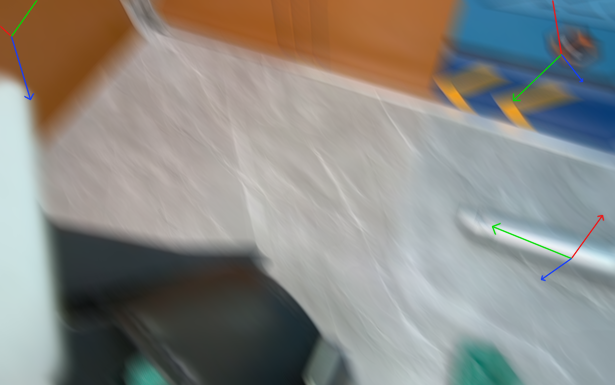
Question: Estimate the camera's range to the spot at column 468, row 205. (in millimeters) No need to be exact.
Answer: 502 mm

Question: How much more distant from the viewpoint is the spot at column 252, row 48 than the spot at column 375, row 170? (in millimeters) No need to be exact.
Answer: 149 mm

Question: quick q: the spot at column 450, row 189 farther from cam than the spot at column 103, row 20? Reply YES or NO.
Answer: NO

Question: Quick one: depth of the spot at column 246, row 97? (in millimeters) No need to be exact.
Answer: 630 mm

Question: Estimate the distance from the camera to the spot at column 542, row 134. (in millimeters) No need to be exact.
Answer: 547 mm

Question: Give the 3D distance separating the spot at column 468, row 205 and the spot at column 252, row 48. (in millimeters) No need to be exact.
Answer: 451 mm

